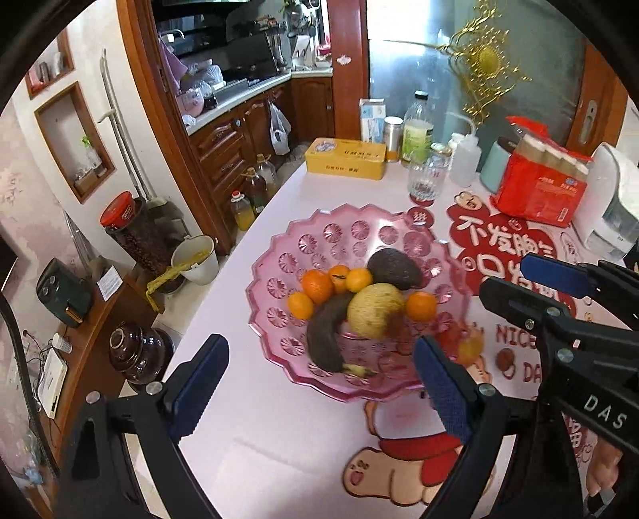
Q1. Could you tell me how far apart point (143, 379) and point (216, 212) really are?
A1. 92 cm

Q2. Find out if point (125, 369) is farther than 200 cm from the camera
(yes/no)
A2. no

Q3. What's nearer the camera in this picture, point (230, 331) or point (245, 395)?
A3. point (245, 395)

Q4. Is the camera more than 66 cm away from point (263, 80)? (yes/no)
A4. yes

